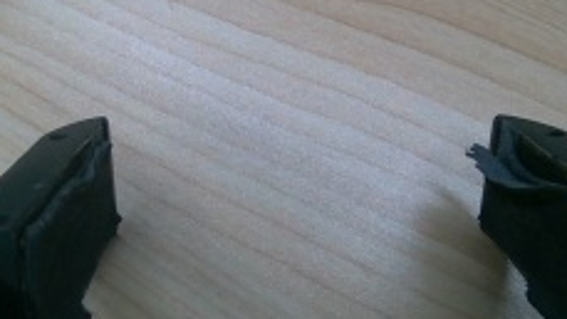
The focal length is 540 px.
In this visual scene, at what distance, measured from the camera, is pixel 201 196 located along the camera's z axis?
0.11m

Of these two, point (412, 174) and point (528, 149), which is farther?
point (412, 174)

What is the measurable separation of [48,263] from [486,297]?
0.08 m

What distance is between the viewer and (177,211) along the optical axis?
10.6 centimetres

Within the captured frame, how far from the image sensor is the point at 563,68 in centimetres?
12.7

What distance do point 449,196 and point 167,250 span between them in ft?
0.19

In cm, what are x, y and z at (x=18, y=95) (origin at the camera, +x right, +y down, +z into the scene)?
(-5.8, -1.4, 11.4)

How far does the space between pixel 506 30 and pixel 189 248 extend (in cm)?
9.1

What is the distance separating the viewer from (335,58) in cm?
12.4

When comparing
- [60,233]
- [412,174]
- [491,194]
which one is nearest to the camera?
[60,233]

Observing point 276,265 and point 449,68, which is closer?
point 276,265

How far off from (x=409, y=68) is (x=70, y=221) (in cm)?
8.3

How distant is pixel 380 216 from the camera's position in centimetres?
10.9

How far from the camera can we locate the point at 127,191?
107mm

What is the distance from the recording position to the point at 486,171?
0.285 feet

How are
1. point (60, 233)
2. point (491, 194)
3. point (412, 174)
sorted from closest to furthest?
point (60, 233)
point (491, 194)
point (412, 174)

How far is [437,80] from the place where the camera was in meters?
0.12

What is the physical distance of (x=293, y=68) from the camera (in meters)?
0.12

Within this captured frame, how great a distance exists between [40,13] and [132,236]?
0.06 meters

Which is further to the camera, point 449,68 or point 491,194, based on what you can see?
point 449,68

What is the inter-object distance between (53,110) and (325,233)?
6.3cm

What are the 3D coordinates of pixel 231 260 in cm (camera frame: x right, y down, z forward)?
(-1.0, 1.9, 10.3)

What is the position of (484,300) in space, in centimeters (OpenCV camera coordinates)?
(3.7, 2.6, 10.3)
